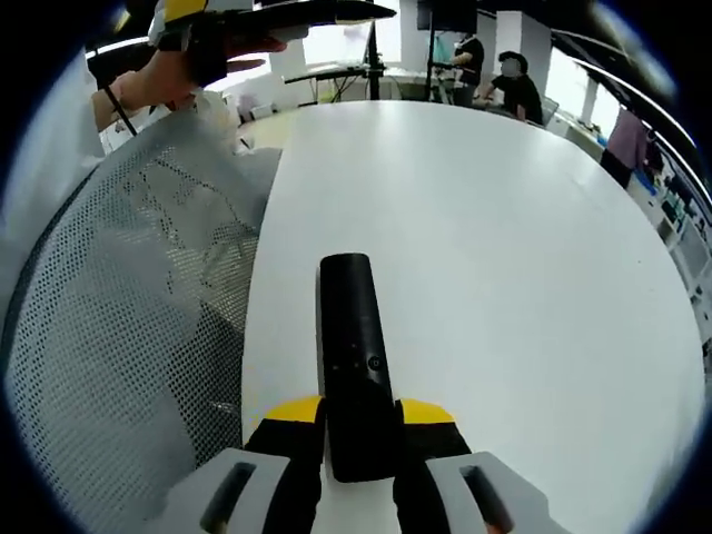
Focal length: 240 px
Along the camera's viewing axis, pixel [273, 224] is 22.4cm out.
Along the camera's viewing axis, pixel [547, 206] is 24.0cm out.
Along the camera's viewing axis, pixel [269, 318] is 16.5cm out.
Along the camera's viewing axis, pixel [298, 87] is 253.0cm out.
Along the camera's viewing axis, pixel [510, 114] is 120.8cm out.
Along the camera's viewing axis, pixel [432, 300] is 16.9cm out.
